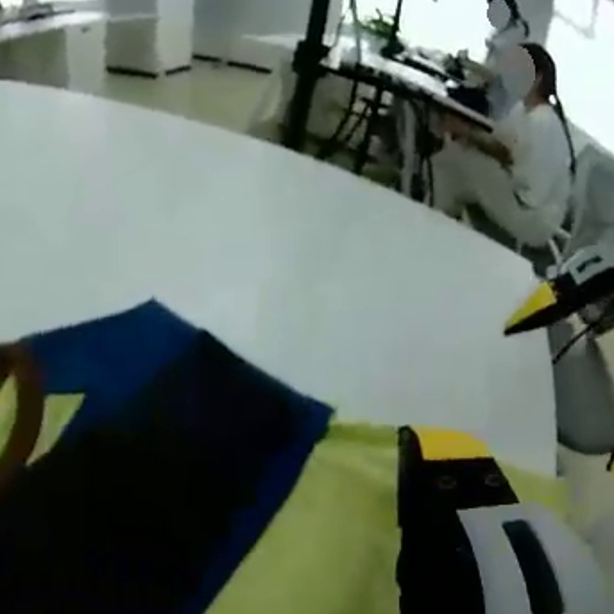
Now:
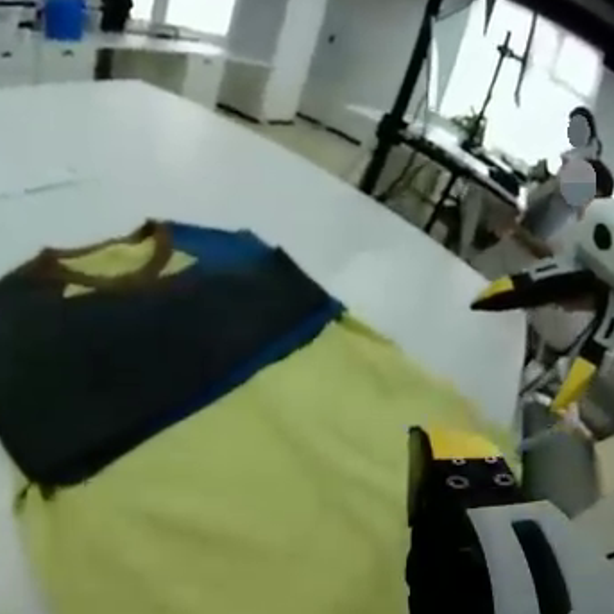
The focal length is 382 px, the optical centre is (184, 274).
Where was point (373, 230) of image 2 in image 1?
[327, 212]
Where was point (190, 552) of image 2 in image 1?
out of view
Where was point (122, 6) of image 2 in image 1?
out of view
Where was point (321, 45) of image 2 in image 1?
out of view
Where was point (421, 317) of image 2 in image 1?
[428, 348]
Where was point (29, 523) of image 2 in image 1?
out of view
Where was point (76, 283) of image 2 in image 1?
out of view
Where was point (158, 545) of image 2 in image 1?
out of view
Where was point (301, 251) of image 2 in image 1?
[240, 302]
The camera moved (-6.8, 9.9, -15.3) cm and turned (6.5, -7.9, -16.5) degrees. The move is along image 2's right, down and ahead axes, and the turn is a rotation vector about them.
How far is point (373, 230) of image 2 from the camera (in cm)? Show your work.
Same point in image 1: (327, 212)
Lens distortion: too large to triangulate
Estimated depth ≈ 53.2 cm
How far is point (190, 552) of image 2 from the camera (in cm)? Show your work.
Same point in image 1: out of view, so can't triangulate
Estimated depth ≈ 16.7 cm
